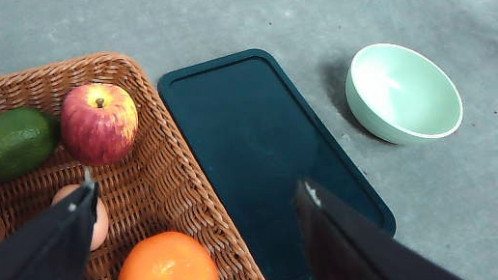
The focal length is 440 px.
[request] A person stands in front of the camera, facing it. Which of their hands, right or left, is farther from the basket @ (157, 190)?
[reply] left
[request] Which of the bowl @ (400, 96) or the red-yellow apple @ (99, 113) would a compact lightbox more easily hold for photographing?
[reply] the red-yellow apple
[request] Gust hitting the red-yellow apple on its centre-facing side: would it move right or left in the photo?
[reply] left
